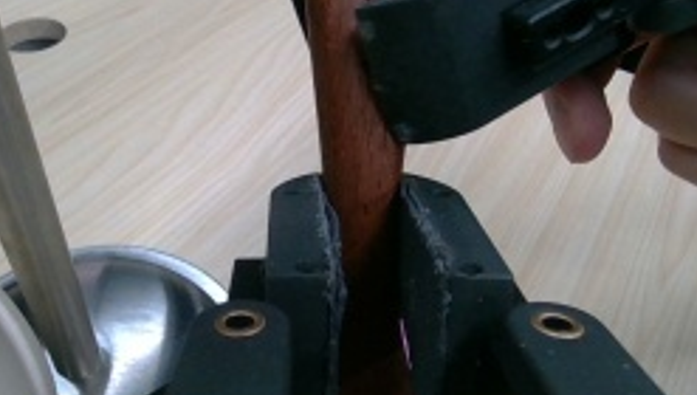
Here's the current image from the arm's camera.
> Estimate the true distance between the spot at (452, 100) and the spot at (610, 229).
[a] 63.6 centimeters
[b] 14.8 centimeters
[c] 30.6 centimeters
[d] 131.9 centimeters
[c] 30.6 centimeters
> Camera distance of the spot at (21, 263)?
[a] 18.9 centimeters
[b] 8.8 centimeters
[a] 18.9 centimeters
> Need depth of the spot at (562, 162) from the camera.
[a] 8.4 centimeters
[b] 40.4 centimeters
[c] 18.5 centimeters
[d] 88.5 centimeters
[b] 40.4 centimeters
> Please tell me the depth of the spot at (235, 167) as seen from the camera.
[a] 161.0 centimeters
[b] 76.9 centimeters
[c] 36.7 centimeters
[d] 337.0 centimeters
[c] 36.7 centimeters
